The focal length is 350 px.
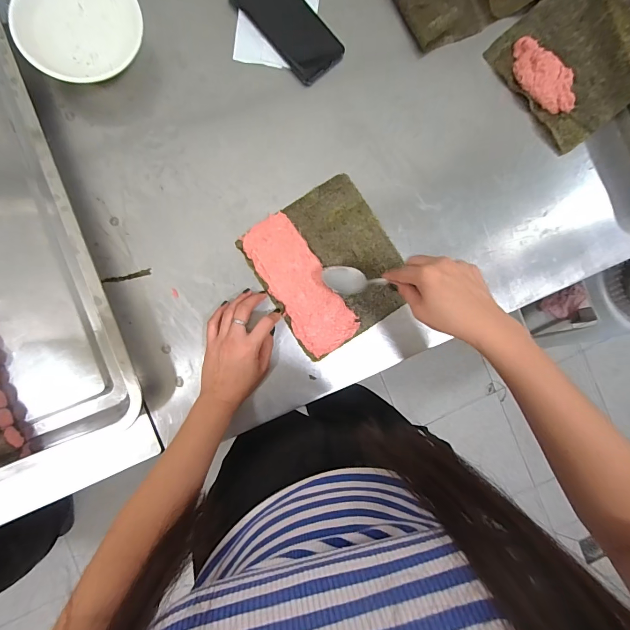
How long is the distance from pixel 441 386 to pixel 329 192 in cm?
107.0

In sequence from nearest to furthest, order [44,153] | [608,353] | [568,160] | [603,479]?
[603,479], [44,153], [568,160], [608,353]

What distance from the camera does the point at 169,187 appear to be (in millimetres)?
456

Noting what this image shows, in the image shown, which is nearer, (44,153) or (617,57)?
(44,153)

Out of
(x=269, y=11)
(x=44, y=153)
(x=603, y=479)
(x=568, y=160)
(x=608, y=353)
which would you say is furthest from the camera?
(x=608, y=353)

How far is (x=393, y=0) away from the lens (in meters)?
0.51

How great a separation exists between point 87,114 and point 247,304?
328mm

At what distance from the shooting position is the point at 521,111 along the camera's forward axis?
531 millimetres

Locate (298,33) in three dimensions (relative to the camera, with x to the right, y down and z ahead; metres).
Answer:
(-0.024, -0.391, 0.486)

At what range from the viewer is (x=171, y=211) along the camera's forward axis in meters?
0.46

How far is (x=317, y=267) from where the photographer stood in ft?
1.54

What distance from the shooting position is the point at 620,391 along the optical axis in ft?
4.69

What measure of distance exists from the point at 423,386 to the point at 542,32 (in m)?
1.05

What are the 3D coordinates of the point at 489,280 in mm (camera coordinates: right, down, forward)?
(249, -50, 517)

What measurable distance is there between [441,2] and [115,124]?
1.572 ft

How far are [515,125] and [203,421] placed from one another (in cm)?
59.2

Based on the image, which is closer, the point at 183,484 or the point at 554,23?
the point at 183,484

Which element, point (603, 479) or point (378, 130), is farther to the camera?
point (378, 130)

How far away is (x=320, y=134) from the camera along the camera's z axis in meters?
0.49

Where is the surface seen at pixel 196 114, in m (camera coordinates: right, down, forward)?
(-0.160, -0.269, 0.465)

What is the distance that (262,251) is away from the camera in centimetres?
46.4

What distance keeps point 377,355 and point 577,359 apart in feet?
4.21

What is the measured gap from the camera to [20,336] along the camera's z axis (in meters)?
0.42
